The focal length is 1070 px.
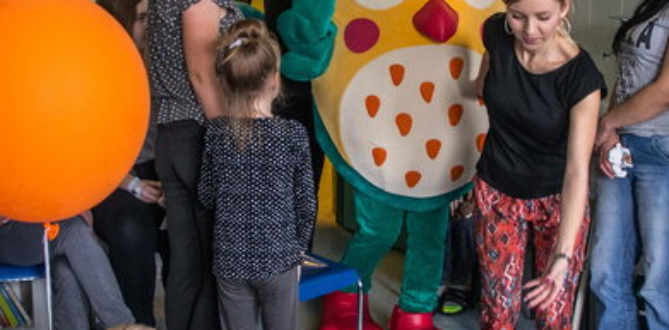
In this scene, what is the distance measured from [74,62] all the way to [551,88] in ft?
3.87

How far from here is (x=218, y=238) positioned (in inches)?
107

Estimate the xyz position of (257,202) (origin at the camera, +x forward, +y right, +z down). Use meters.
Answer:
(2.64, -0.19, 0.09)

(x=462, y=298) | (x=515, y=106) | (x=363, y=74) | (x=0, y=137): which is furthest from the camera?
(x=462, y=298)

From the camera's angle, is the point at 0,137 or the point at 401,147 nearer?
the point at 0,137

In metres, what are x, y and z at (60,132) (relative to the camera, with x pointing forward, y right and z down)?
(1.98, -0.50, -0.06)

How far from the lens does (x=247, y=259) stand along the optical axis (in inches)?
106

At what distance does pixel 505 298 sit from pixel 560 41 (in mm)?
677

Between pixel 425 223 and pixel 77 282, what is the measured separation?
1036 mm

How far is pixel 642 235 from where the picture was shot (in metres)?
2.90

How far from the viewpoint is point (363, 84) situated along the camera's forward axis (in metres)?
3.15

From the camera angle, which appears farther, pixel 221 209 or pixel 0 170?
pixel 221 209

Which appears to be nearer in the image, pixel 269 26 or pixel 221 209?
pixel 221 209

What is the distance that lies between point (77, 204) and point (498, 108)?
1.11 metres

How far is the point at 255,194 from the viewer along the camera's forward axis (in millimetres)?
2629

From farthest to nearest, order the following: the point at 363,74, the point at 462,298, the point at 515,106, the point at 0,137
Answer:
1. the point at 462,298
2. the point at 363,74
3. the point at 515,106
4. the point at 0,137

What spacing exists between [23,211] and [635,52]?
1.61 metres

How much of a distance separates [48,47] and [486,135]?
1.44m

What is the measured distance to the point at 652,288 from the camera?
2.92 m

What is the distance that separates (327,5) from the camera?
2981mm

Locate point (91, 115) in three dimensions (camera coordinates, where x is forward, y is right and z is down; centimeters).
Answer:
(202, -45, -9)

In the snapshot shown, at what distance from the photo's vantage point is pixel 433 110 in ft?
10.2

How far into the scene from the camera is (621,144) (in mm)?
2872
